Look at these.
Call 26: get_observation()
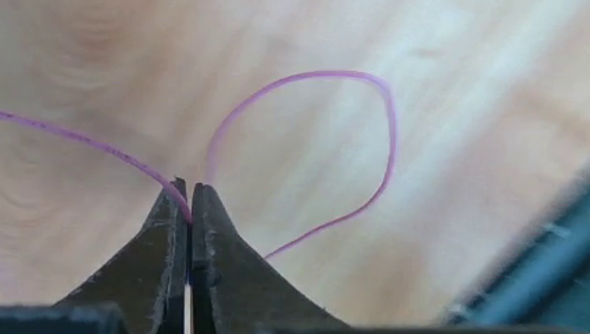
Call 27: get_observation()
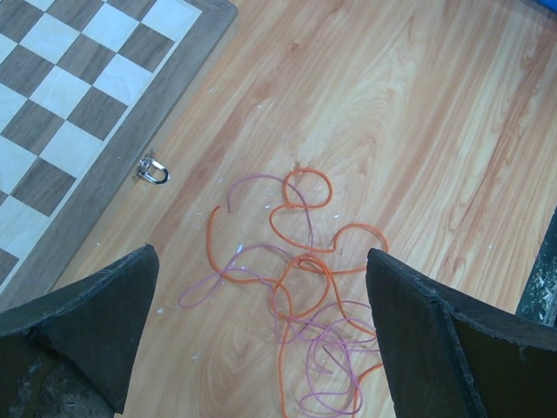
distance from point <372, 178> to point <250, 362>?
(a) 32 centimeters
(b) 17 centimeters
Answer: (b) 17 centimeters
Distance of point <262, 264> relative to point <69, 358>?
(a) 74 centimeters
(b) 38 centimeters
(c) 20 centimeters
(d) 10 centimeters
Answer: (c) 20 centimeters
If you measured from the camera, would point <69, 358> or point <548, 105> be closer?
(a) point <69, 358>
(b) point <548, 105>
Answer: (a) point <69, 358>
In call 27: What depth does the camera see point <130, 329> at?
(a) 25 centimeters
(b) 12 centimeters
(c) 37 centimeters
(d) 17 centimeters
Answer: (b) 12 centimeters
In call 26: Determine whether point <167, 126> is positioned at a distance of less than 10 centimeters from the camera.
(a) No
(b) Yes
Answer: (a) No
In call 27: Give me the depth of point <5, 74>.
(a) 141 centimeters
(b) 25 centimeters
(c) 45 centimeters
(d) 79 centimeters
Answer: (b) 25 centimeters
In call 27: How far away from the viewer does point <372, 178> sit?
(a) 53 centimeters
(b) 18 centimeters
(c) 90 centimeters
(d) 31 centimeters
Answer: (d) 31 centimeters
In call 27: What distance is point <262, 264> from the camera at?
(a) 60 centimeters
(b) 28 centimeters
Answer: (b) 28 centimeters
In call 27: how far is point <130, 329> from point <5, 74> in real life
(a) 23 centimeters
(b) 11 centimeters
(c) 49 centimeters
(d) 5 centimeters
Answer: (a) 23 centimeters
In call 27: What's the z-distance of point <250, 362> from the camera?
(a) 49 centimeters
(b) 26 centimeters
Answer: (b) 26 centimeters
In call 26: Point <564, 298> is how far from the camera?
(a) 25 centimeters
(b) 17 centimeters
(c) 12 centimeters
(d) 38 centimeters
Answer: (a) 25 centimeters
